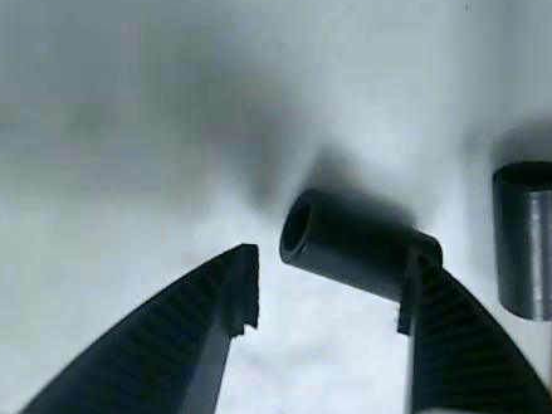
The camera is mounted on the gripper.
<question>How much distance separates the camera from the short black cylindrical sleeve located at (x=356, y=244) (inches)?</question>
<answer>5.5 inches.</answer>
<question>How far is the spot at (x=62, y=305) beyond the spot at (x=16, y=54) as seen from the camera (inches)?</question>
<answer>1.1 inches.</answer>
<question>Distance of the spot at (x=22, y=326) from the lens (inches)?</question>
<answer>6.1 inches.</answer>
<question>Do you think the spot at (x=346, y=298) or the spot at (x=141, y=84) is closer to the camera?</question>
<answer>The spot at (x=141, y=84).</answer>
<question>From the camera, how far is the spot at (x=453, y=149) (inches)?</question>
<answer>5.6 inches.</answer>
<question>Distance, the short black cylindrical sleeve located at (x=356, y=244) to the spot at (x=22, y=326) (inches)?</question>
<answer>3.6 inches.</answer>
